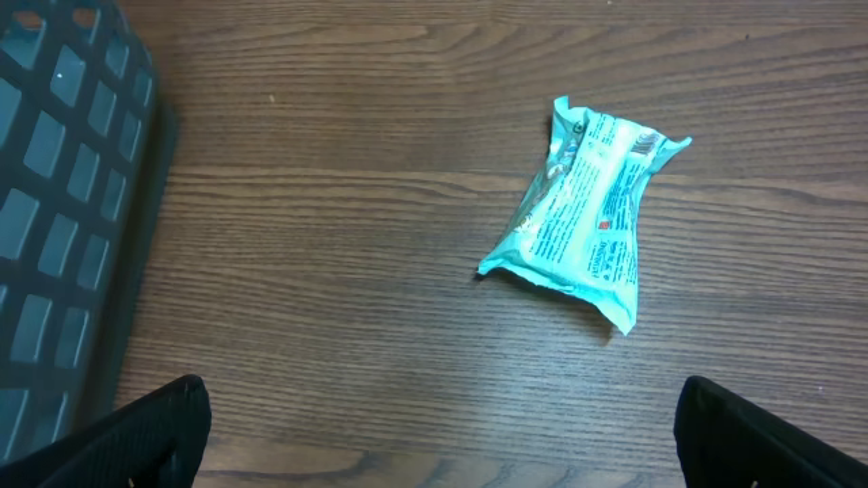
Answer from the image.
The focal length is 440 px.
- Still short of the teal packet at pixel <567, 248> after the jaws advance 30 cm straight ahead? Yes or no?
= no
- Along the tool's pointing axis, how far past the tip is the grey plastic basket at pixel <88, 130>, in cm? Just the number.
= 13.6
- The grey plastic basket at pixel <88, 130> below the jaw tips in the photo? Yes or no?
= no
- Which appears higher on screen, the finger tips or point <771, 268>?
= point <771, 268>
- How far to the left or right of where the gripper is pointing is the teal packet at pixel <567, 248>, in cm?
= right by 6.6
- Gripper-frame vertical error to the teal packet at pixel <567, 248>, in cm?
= down by 2.6
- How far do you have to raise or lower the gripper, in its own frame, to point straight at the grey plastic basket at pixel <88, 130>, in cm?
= up by 3.1
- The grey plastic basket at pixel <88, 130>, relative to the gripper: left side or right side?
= left
